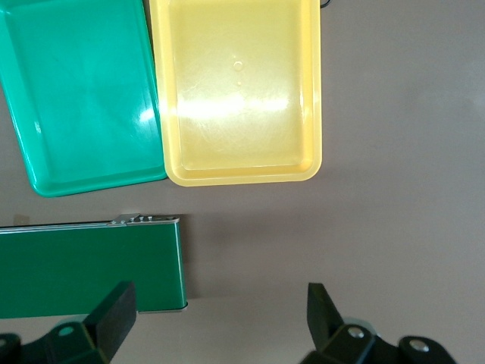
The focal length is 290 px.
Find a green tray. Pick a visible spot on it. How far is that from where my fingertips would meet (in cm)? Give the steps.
Where the fingertips would meet: pixel (225, 290), depth: about 16.4 cm
Green tray: pixel (78, 75), depth: about 49.5 cm
Ahead = object depth - fingertip depth = 49.5 - 16.4 = 33.1 cm
Right of the fingertips: about -27.2 cm
Down from the fingertips: about -24.3 cm
Straight-line distance = sqrt(ahead^2 + right^2 + down^2) = sqrt(33.1^2 + (-27.2)^2 + (-24.3)^2) = 49.3 cm
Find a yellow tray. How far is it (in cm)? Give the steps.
Pixel: (238, 61)
Opposite edges: (159, 93), (320, 90)
Size in pixels = sqrt((320 - 159)^2 + (93 - 90)^2) = 161 px
Real size: about 26.1 cm
Depth = focal length * real size / size in pixels = 290 * 26.1 / 161 = 47.0 cm
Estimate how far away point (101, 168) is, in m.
0.521
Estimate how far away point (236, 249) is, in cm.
54.6
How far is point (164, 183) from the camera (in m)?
0.526
